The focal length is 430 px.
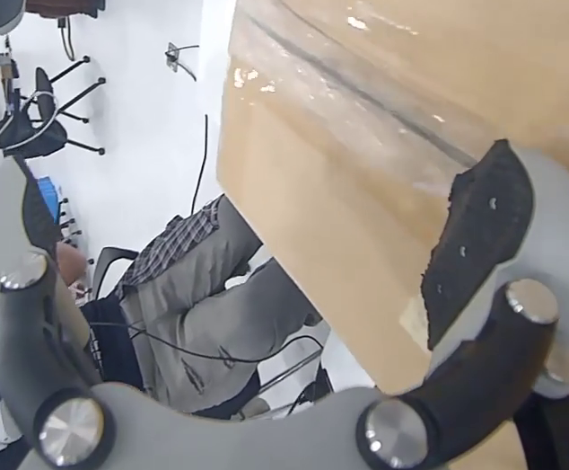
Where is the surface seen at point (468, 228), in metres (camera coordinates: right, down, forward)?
(0.037, -0.001, 0.090)

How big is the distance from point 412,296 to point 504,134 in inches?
2.89

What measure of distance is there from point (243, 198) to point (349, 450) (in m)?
0.20

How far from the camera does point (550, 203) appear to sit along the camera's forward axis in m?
0.08

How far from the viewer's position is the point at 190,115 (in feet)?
6.39

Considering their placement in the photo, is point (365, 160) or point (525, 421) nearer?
point (525, 421)

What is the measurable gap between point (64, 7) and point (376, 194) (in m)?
2.87

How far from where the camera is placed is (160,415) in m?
0.07

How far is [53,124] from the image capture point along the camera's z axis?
288.0cm

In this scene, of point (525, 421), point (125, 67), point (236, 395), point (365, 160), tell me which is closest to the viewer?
point (525, 421)

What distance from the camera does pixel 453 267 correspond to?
9.0cm

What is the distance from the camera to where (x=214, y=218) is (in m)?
0.94

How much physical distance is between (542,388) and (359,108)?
10.9cm

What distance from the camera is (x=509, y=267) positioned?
3.08 inches

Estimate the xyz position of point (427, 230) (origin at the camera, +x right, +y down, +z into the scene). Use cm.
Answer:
(4.9, -0.2, 15.5)

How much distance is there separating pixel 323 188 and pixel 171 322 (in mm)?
903

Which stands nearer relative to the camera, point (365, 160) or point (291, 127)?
point (365, 160)

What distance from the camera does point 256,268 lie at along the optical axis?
1.03m

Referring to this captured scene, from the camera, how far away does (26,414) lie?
6.5cm

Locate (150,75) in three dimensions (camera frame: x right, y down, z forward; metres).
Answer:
(-0.743, -0.847, 2.167)

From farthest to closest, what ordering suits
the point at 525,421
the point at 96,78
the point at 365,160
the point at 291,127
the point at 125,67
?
the point at 96,78
the point at 125,67
the point at 291,127
the point at 365,160
the point at 525,421

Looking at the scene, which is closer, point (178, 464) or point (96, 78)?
point (178, 464)

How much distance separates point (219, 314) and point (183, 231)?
0.21 m
